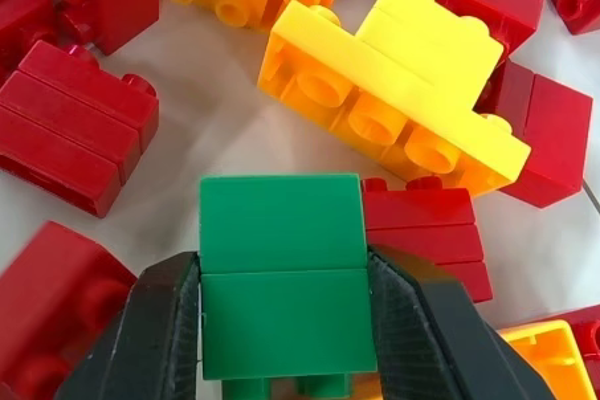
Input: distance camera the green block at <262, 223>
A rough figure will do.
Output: 10 cm
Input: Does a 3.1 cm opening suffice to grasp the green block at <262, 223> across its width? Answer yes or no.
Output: yes
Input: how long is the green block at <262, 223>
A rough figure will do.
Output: 3 cm
